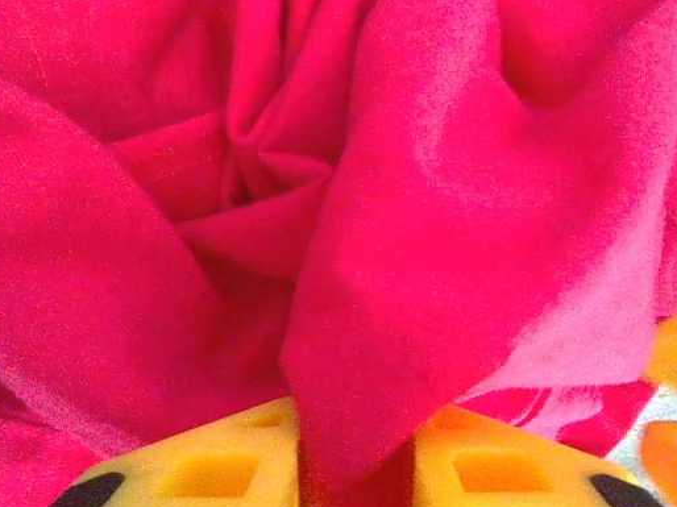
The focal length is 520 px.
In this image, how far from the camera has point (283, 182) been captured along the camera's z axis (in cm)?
13.6

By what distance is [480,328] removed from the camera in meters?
0.08

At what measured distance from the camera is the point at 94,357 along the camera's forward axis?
106mm

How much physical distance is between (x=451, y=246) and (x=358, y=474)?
0.04 m

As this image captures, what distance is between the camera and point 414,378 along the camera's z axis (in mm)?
76

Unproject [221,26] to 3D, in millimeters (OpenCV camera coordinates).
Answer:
(-33, -63, 142)

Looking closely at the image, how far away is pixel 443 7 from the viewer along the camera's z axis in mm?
122

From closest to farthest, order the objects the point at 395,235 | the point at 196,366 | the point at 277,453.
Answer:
the point at 277,453
the point at 395,235
the point at 196,366

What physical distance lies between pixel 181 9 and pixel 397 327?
0.360 ft

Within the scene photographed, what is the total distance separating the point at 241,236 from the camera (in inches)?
5.07

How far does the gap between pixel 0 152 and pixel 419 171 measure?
3.26 inches

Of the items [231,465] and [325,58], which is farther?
[325,58]

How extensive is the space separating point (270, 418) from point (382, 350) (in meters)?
0.02

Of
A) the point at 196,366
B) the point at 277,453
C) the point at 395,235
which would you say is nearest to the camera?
the point at 277,453

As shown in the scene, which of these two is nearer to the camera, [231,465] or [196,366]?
[231,465]

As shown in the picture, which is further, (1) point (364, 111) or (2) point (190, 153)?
(2) point (190, 153)

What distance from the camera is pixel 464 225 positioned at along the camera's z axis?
10.1cm

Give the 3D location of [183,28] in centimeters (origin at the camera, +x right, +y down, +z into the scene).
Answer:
(-4.3, -6.2, 14.0)

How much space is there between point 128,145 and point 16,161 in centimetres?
2.9

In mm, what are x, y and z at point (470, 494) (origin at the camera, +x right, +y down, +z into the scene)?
(16, 28, 61)

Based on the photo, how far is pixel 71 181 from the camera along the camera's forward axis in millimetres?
107

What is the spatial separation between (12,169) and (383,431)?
87 millimetres

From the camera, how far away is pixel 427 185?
10.3 cm
